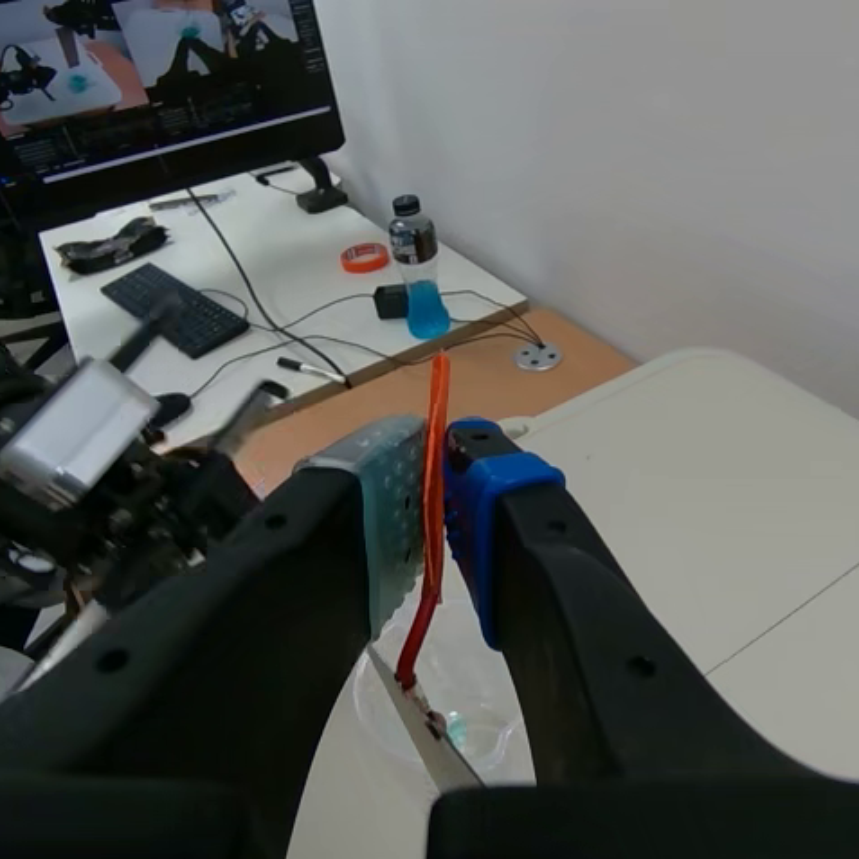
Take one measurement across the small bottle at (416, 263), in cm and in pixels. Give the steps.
True size ≈ 23.1 cm
Endpoints: (406, 195), (428, 337)
Size in the image = √((428 − 406)² + (337 − 195)²) = 144 px
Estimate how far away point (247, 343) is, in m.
1.199
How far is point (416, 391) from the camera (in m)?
1.059
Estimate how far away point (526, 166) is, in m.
1.070
